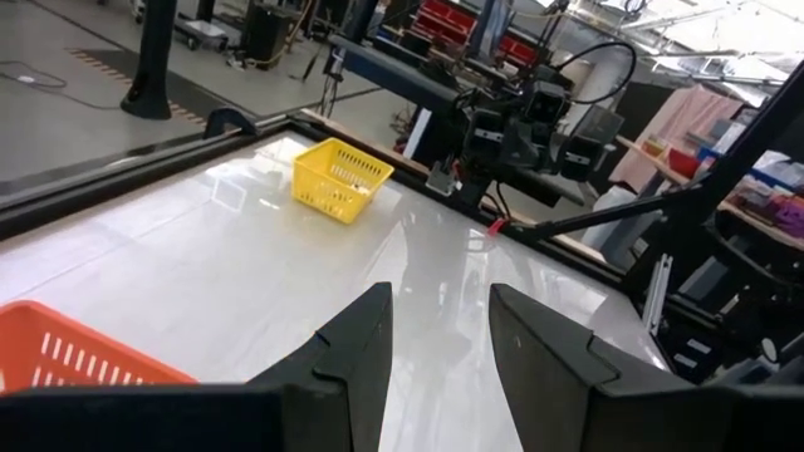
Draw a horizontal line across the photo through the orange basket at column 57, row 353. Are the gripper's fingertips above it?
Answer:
yes
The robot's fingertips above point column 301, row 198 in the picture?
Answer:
no
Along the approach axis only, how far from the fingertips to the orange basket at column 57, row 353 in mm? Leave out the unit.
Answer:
89
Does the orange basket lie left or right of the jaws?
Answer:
left
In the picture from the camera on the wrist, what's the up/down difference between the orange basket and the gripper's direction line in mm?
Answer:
down: 85
